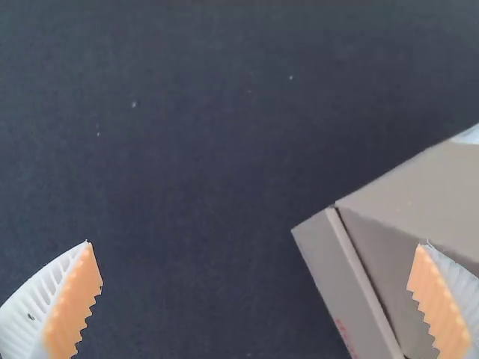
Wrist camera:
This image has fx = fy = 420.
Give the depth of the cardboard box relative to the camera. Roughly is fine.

Estimated at 9 in.

